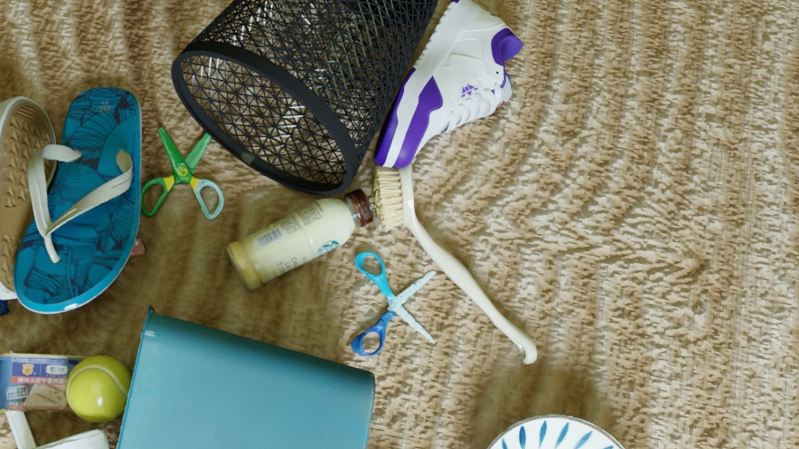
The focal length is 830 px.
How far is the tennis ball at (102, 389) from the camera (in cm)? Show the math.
Edges: (98, 355), (98, 422)
True size across the line of sight ≈ 6.6 cm
Apparent size = 422 - 355 = 67 px
Depth = focal length · true size / apparent size = 830 · 6.6 / 67 = 81.8 cm
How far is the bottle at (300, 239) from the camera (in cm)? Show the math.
Edges: (236, 269), (370, 201)
True size across the line of sight ≈ 16.3 cm
Apparent size = √((370 - 236)² + (269 - 201)²) = 150 px
Depth = focal length · true size / apparent size = 830 · 16.3 / 150 = 90.2 cm
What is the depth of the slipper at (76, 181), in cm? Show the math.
Edges: (108, 87), (62, 312)
True size across the line of sight ≈ 24.1 cm
Apparent size = √((108 - 62)² + (312 - 87)²) = 230 px
Depth = focal length · true size / apparent size = 830 · 24.1 / 230 = 87.0 cm
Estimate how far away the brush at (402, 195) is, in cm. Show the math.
Edges: (389, 167), (527, 364)
True size across the line of sight ≈ 26.3 cm
Apparent size = √((527 - 389)² + (364 - 167)²) = 241 px
Depth = focal length · true size / apparent size = 830 · 26.3 / 241 = 90.6 cm
